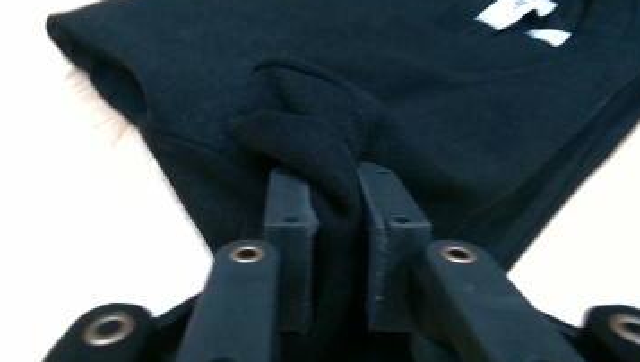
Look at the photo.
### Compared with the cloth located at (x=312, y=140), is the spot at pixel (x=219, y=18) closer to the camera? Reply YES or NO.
NO

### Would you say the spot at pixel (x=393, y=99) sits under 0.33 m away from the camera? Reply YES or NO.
YES

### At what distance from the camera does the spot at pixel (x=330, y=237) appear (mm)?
91 mm

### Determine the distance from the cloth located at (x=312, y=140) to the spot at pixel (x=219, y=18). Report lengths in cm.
10.6 cm

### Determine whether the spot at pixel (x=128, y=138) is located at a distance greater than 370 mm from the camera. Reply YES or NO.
NO

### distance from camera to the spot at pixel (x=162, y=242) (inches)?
4.9 in

